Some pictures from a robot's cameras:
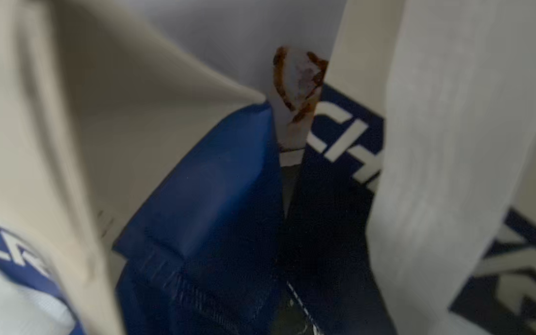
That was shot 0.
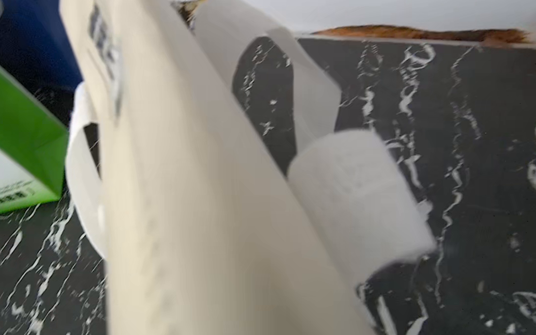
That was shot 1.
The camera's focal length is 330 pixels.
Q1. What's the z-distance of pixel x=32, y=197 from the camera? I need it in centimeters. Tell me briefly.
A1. Maybe 33.2 cm.

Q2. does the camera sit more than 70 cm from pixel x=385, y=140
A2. No.

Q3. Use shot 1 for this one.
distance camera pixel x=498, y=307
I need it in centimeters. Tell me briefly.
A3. Looks like 27.9 cm.

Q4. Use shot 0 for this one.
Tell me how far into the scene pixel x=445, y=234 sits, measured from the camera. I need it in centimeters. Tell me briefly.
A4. Depth: 8.7 cm.

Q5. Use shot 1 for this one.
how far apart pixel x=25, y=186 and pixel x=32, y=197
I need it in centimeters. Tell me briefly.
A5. Approximately 2.3 cm.

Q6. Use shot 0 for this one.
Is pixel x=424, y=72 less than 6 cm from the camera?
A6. No.

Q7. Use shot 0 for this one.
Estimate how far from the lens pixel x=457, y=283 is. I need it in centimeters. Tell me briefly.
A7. I'd estimate 8.9 cm.

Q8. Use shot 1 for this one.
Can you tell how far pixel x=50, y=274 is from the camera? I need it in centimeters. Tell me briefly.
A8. Looks like 31.3 cm.

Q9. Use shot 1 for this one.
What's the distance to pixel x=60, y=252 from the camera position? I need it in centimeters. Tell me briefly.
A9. Close to 32.5 cm.

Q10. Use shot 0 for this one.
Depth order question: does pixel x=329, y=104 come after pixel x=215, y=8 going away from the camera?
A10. No.

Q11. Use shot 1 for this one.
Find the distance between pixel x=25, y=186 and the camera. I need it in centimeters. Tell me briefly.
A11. That's 31.5 cm.

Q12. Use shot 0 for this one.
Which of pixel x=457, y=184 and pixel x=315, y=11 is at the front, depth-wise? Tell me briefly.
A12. Pixel x=457, y=184 is closer.

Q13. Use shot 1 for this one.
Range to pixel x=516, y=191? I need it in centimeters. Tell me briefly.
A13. It's roughly 31.9 cm from the lens.

